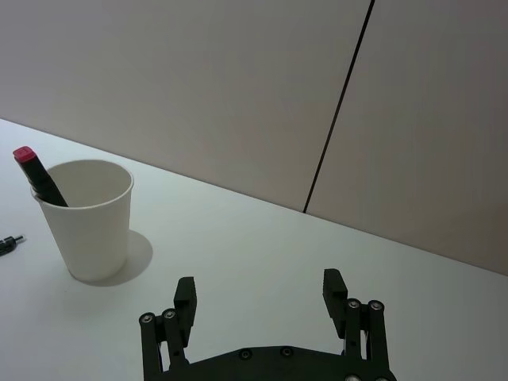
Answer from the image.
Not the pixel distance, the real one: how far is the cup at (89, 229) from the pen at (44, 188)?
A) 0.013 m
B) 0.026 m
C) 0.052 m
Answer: C)
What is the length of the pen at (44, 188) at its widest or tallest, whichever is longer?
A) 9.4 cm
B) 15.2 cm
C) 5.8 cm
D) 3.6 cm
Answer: C)
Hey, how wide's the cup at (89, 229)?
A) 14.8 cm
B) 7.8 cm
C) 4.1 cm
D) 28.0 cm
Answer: B)
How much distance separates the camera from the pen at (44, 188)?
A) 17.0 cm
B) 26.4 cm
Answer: B)
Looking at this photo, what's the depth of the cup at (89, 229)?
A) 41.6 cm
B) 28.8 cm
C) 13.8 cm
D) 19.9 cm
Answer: B)
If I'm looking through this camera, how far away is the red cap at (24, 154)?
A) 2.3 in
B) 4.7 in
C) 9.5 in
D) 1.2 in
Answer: C)
